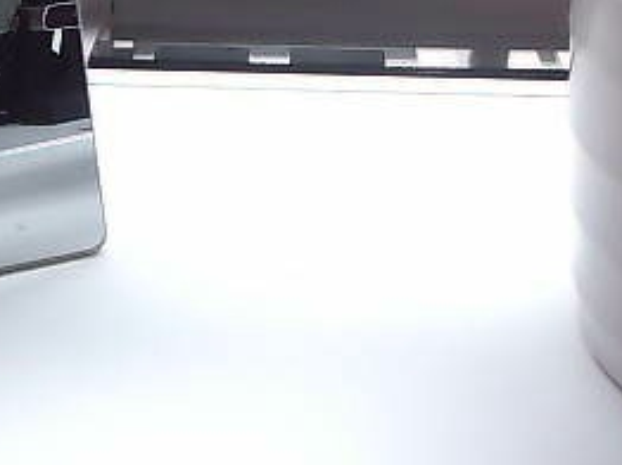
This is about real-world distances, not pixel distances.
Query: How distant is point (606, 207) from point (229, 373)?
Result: 0.127 metres.
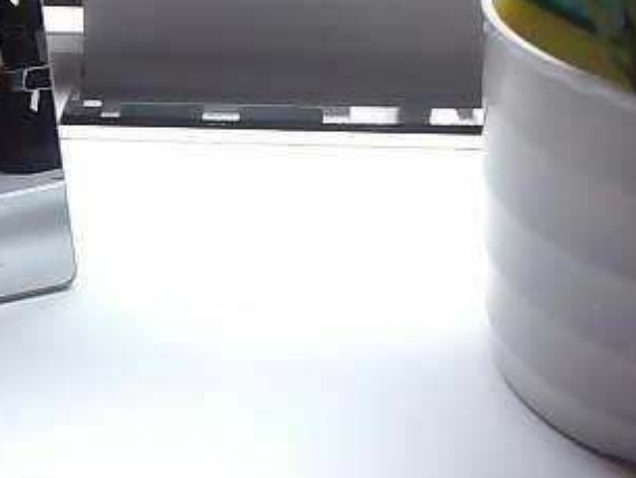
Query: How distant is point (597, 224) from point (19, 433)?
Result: 0.198 metres.
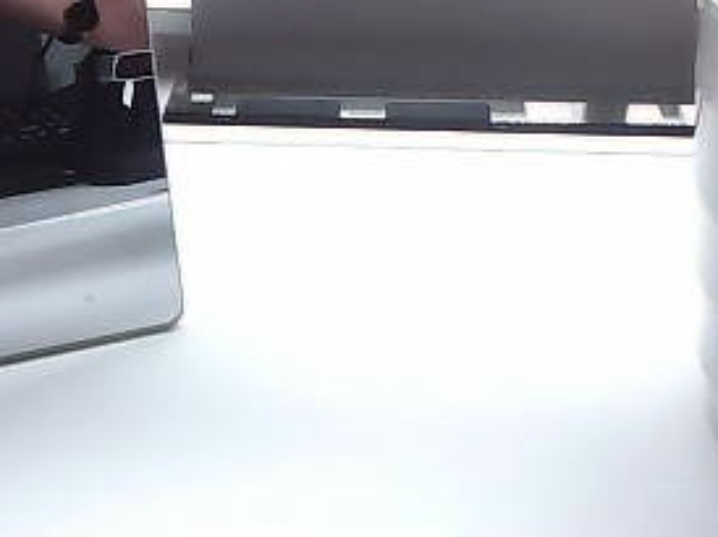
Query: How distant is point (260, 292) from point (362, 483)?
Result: 0.102 metres.
